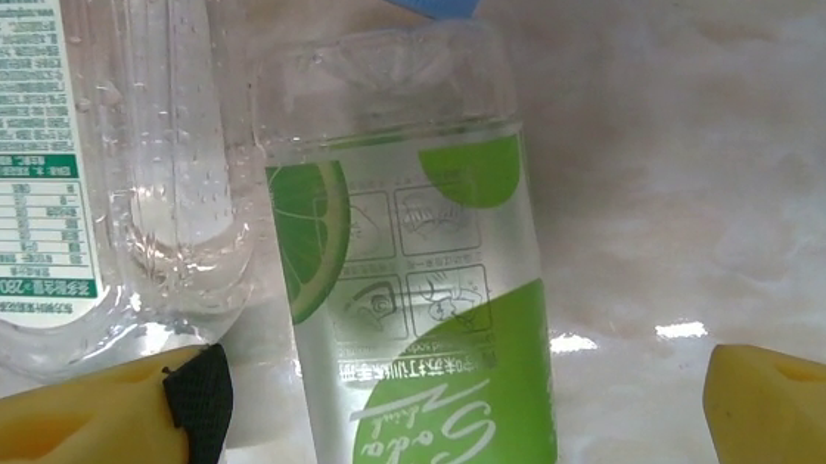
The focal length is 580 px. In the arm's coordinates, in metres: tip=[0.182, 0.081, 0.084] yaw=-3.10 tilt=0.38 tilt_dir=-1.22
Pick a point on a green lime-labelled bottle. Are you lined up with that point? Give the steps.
Green lime-labelled bottle: pixel (419, 341)
Where the gripper would land: (478, 328)
Gap right in the picture ≈ -0.011 m
Gap up in the picture ≈ -0.003 m
Picture right, in the arm's axes = (cos(yaw), sin(yaw)) = (cos(-3.10), sin(-3.10)) = (-0.999, -0.042)
Picture up, in the arm's axes = (-sin(yaw), cos(yaw)) = (0.042, -0.999)
Move = gap right · picture right + gap up · picture up = -0.011 · (-0.999, -0.042) + (-0.003) · (0.042, -0.999) = (0.011, 0.003) m
Goal = tip + move = (0.182, 0.081) + (0.011, 0.003) = (0.193, 0.084) m
Length of the move = √(0.011² + 0.003²) = 0.011 m
Lined up (within 0.02 m)? 0.011 < 0.02, so yes
